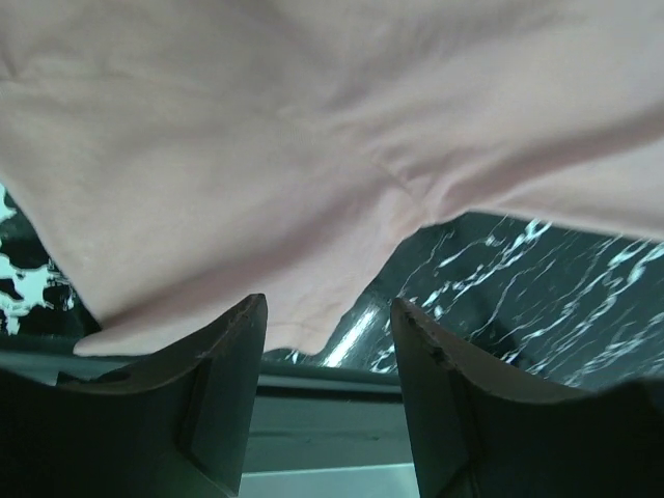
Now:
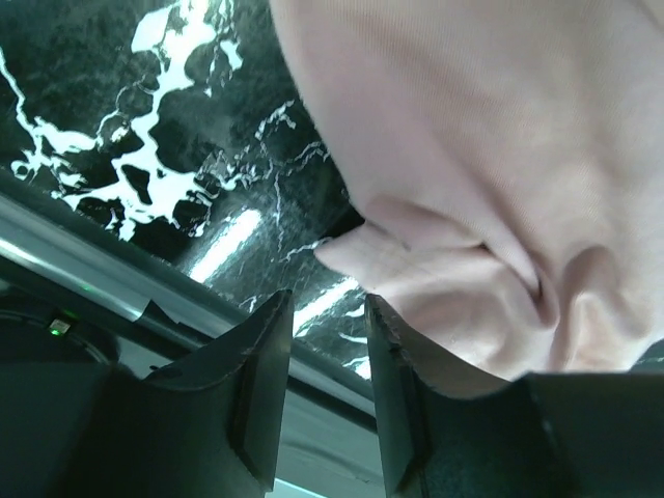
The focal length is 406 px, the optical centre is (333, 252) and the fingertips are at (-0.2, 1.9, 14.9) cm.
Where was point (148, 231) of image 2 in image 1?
[30, 319]
